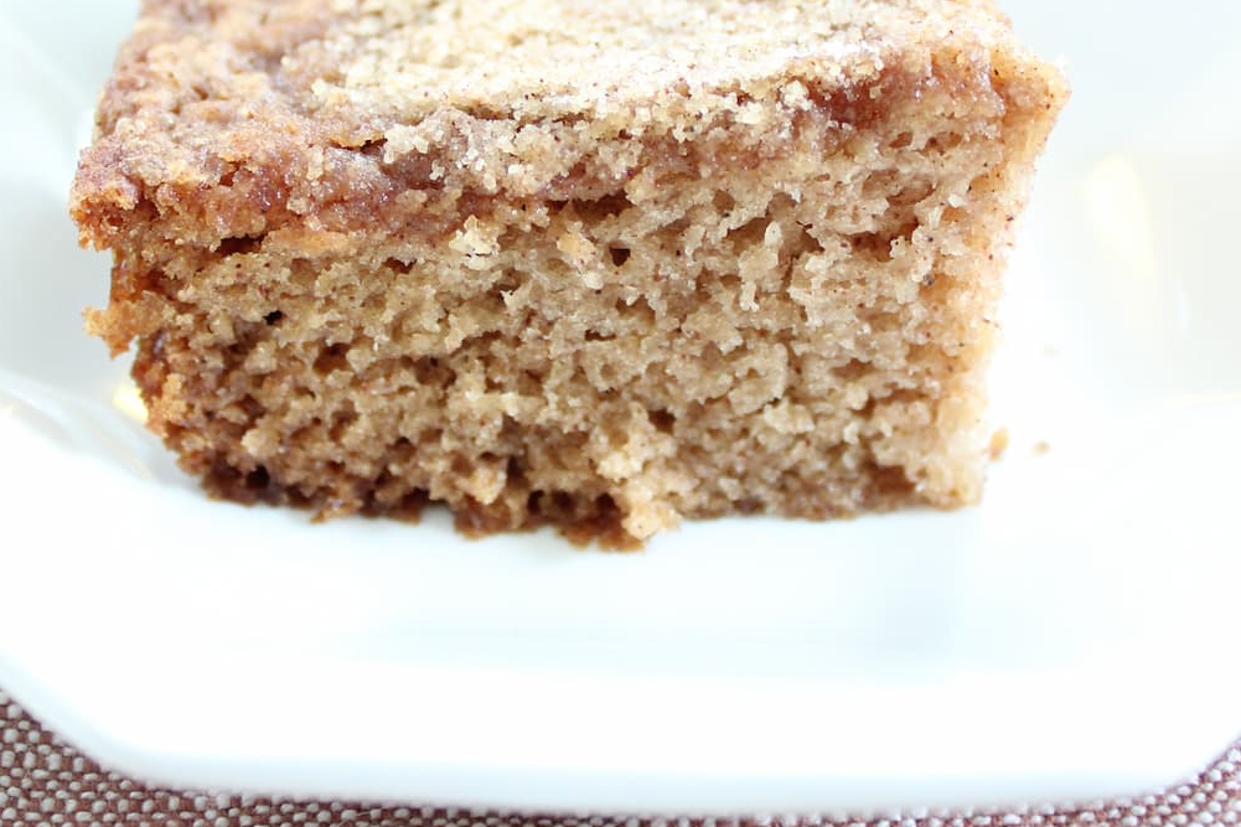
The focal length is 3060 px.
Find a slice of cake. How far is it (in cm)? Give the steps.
Position in the image: (569, 191)
Opposite edges: (73, 199), (1024, 185)
Apparent span = sqrt((1024 - 73)^2 + (199 - 185)^2) = 951 px
True span: about 7.0 cm
Depth = focal length * true span / apparent span = 3060 * 7.0 / 951 = 22.5 cm
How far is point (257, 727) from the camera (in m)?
0.19
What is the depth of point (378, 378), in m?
0.23
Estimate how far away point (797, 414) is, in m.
0.23
